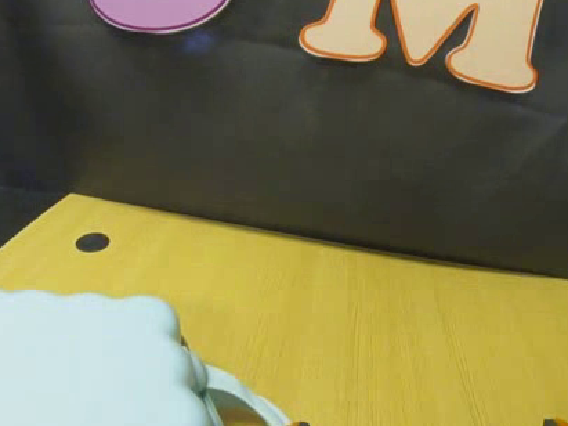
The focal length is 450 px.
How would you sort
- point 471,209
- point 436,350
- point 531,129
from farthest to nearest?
point 471,209 > point 531,129 > point 436,350

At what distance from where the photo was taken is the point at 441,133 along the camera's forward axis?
1.955ft

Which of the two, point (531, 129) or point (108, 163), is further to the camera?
point (108, 163)

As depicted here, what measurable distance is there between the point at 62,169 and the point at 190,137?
304mm

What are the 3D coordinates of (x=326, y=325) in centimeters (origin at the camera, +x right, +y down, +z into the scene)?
(4.7, 15.4, 51.8)

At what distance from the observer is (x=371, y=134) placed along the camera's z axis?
61.7 centimetres

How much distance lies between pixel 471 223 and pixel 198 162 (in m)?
0.45

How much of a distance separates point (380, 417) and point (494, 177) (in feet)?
1.44

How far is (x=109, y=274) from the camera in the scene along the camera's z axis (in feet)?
1.87

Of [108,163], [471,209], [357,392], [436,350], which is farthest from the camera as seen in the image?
[108,163]

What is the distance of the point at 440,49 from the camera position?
1.755ft

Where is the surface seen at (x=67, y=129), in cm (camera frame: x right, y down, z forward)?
(-40.3, -16.8, 71.8)

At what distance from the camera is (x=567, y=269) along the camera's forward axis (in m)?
0.67

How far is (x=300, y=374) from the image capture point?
17.32 inches

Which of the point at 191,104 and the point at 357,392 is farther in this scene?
the point at 191,104

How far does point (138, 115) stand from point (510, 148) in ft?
1.90

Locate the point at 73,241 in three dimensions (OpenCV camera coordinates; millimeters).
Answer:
(-333, 41, 633)

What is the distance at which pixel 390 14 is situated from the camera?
524 millimetres

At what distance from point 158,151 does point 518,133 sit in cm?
56.2

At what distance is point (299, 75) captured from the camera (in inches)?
23.23

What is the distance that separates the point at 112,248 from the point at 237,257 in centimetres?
19.2

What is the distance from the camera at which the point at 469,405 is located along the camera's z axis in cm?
39.7

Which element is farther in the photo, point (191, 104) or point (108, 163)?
point (108, 163)
